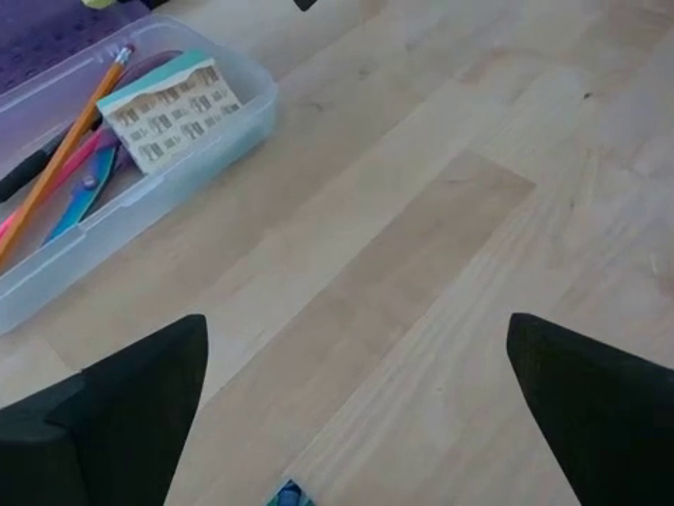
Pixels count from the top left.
Report the depth value at the surface at (455, 479). Give it in centimetres.

Approximately 19 cm

I'd like the distance from the camera to the surface at (590, 224). Give it in centimetres.

Approximately 26 cm

Please tell me the depth of the surface at (576, 63) as seen from the camera. Give it in centimetres.

Approximately 33 cm

Distance of the surface at (635, 142) from the lens (centimetres)?

Approximately 29 cm

